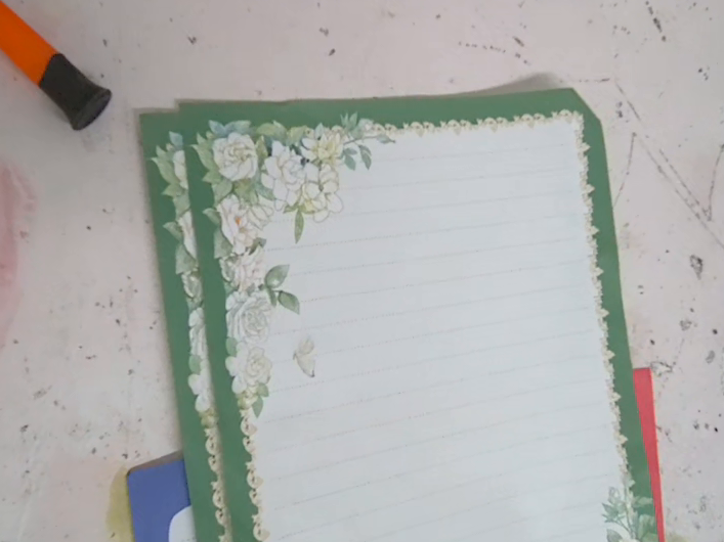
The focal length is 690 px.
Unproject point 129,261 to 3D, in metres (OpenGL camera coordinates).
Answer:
(-0.075, 0.003, -0.227)

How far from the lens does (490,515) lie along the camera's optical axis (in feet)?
0.866

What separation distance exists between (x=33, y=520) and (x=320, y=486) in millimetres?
88

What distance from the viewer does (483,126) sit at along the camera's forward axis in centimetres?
27.5

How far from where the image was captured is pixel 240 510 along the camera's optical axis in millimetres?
230

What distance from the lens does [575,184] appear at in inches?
11.04

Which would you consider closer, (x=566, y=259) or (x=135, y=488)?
(x=135, y=488)

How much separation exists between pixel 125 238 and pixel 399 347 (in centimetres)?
10.2

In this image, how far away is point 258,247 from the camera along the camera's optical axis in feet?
0.788

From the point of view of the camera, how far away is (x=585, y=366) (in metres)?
0.279

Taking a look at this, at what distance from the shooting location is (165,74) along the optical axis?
0.234 meters

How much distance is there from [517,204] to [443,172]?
3.3 centimetres

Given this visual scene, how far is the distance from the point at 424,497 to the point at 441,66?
0.512 feet

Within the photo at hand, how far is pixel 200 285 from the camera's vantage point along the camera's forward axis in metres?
0.231

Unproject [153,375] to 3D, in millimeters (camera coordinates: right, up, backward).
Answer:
(-67, -31, -227)

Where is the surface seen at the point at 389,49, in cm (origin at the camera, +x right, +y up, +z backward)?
(1.1, 8.1, -26.6)

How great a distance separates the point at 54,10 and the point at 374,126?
11.2 cm

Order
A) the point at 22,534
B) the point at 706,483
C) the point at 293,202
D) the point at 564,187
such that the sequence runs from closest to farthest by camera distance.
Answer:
the point at 22,534
the point at 293,202
the point at 564,187
the point at 706,483

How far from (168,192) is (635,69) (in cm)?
21.5

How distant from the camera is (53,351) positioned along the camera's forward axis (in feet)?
0.713

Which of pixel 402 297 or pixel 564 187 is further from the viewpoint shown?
pixel 564 187

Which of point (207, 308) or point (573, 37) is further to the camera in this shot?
point (573, 37)

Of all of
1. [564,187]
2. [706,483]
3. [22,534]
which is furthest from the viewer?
[706,483]
